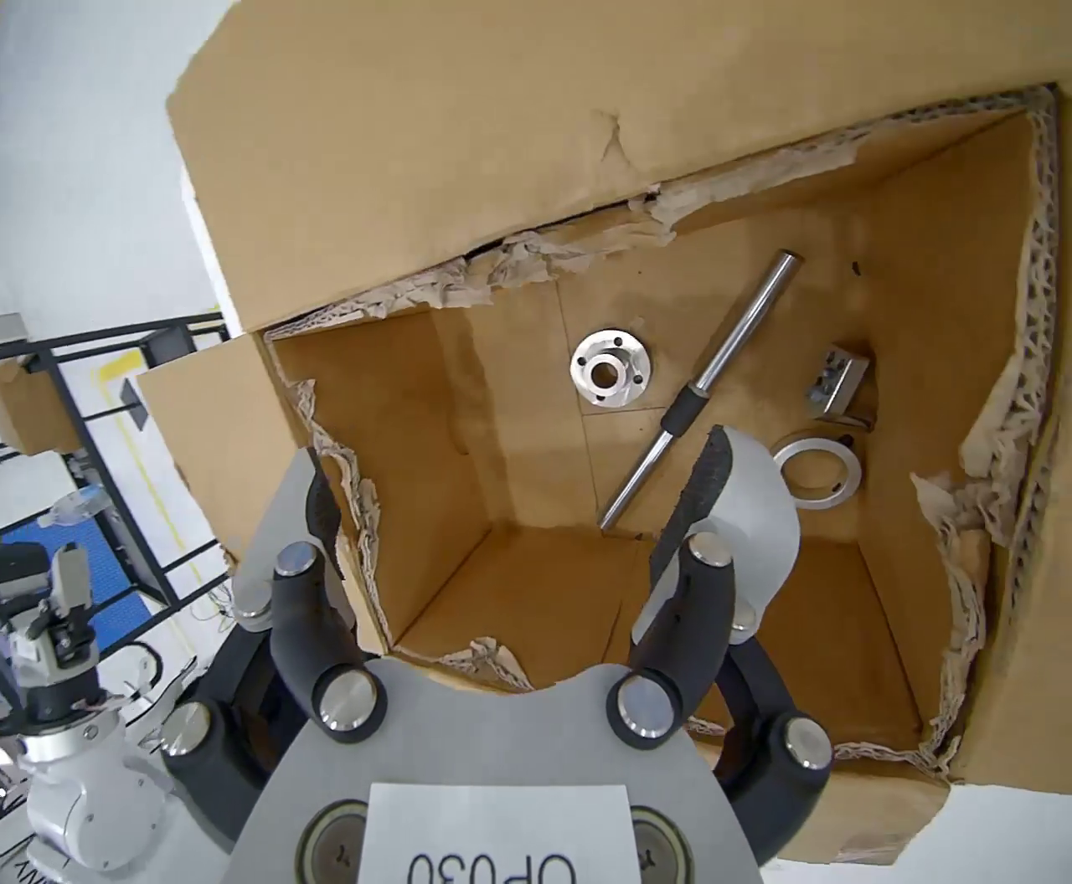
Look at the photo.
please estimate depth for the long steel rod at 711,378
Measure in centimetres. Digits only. 25.0
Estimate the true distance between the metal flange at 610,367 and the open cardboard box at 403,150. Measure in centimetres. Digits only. 19.1
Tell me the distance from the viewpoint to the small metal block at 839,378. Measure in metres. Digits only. 0.209
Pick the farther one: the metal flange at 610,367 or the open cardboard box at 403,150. metal flange
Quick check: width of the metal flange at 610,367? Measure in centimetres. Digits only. 5.7
